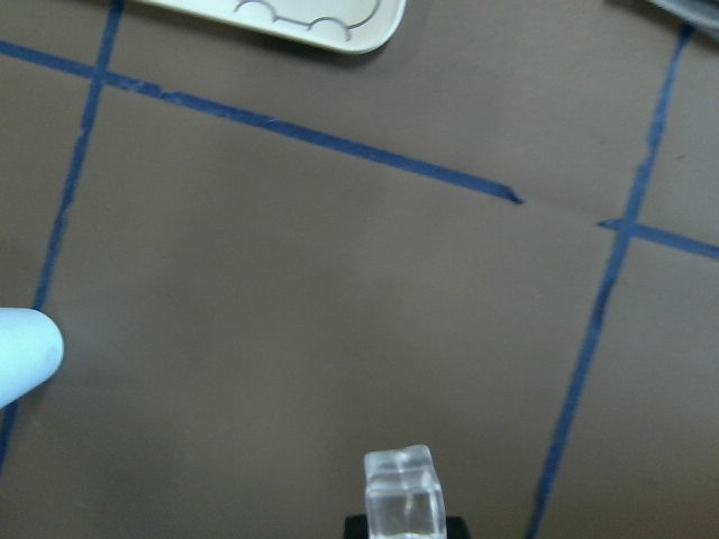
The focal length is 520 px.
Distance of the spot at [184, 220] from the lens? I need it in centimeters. about 38 cm
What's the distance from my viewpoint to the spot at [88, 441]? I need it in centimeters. about 39 cm
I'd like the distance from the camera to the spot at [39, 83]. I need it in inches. about 15 in
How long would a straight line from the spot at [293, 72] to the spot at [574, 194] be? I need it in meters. about 0.22 m
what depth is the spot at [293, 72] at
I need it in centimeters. about 37 cm
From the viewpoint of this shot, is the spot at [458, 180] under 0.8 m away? yes
